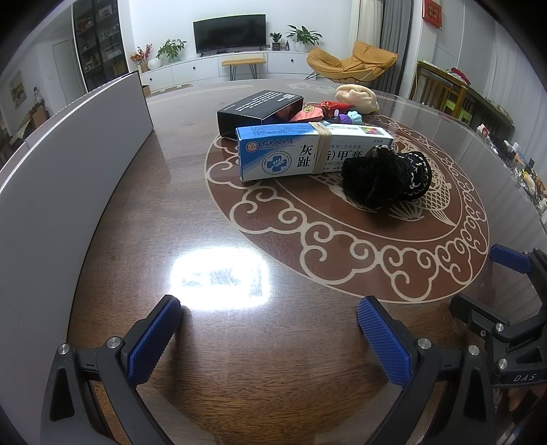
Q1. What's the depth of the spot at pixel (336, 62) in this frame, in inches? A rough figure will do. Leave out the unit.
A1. 65

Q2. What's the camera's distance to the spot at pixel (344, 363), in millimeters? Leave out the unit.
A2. 108

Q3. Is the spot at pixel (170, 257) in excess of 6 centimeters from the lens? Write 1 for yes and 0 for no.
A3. 1

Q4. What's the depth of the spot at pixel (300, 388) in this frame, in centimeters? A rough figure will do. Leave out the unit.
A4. 10

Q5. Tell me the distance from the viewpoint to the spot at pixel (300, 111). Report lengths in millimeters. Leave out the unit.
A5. 250

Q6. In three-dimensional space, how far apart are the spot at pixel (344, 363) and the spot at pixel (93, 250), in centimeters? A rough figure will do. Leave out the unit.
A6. 23

